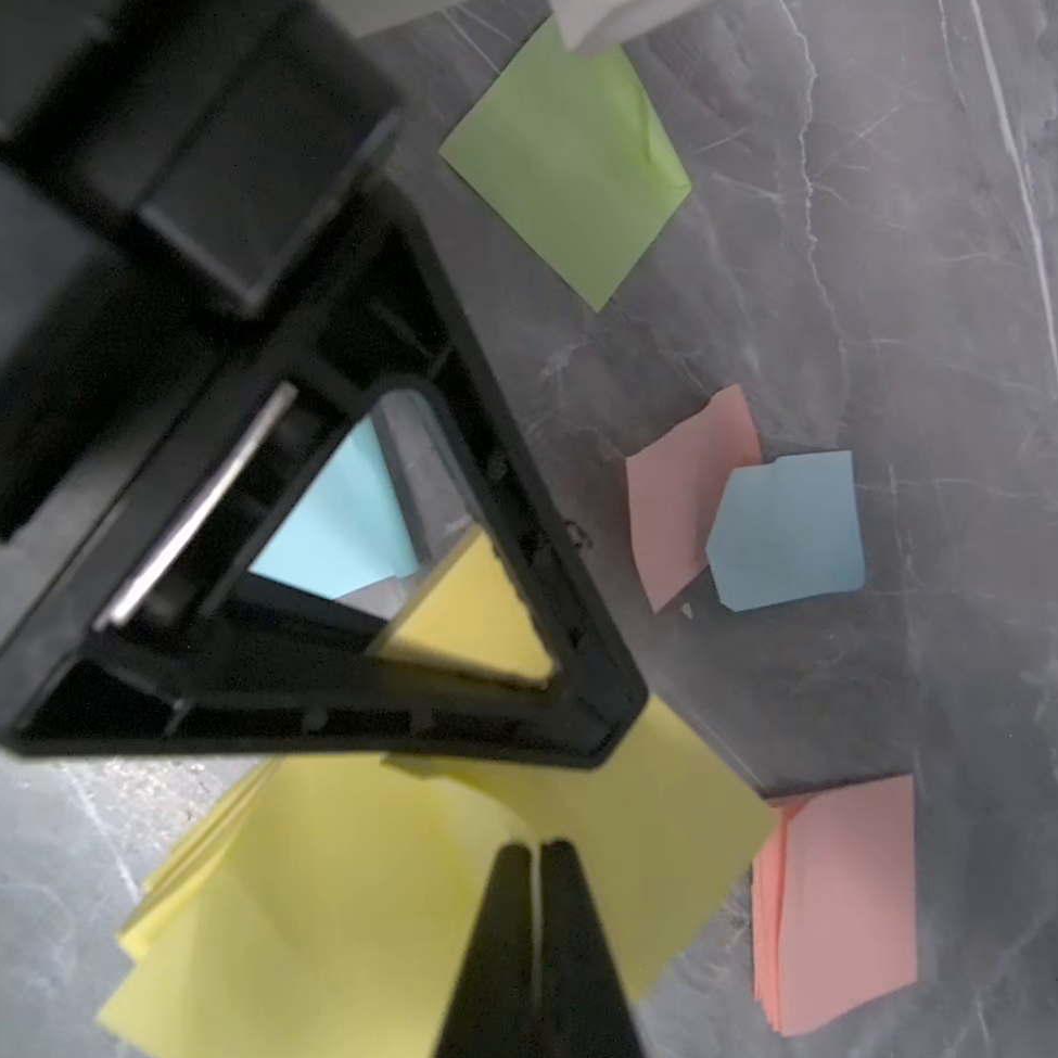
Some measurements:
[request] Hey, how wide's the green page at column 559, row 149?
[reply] 7.4 cm.
